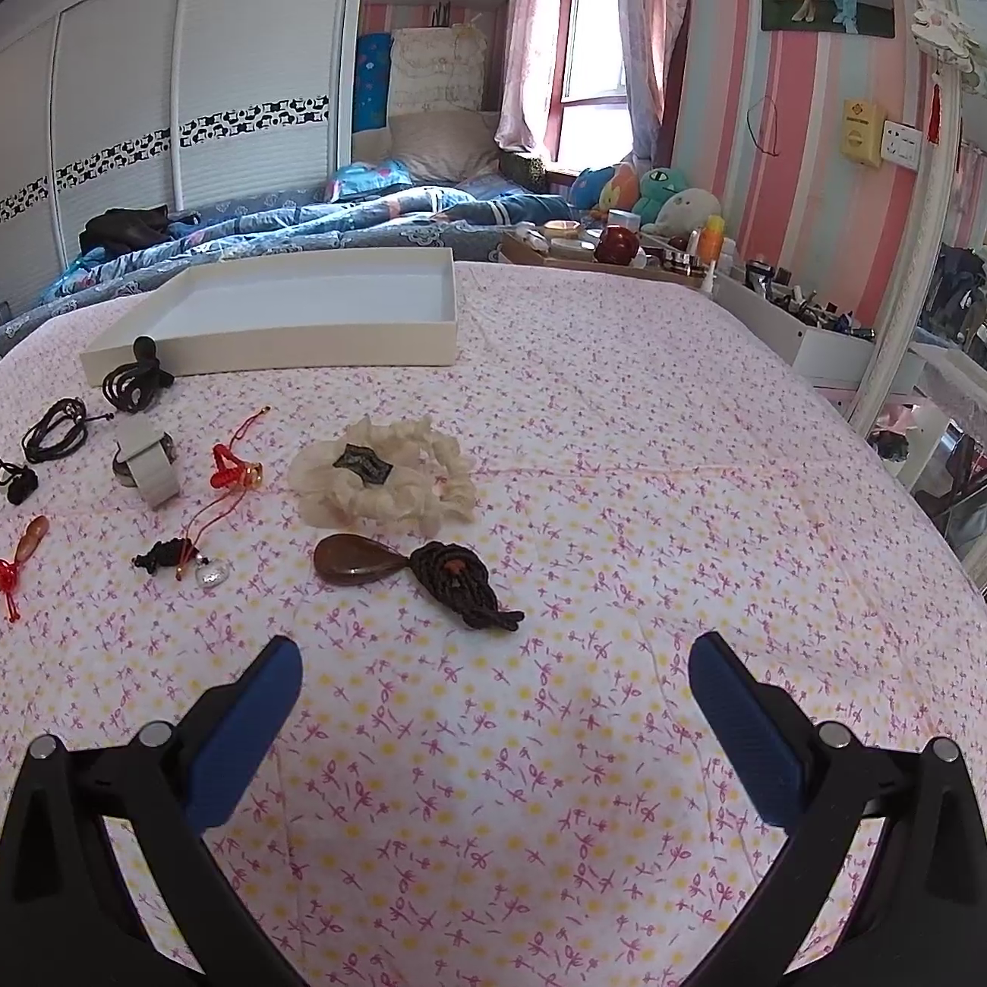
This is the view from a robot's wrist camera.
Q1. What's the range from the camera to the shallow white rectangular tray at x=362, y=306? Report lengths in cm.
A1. 39.9

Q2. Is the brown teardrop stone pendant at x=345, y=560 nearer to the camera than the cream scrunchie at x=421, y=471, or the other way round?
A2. brown teardrop stone pendant

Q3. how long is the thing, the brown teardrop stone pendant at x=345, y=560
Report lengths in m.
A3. 0.039

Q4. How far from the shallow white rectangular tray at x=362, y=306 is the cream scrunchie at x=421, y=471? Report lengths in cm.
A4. 24.8

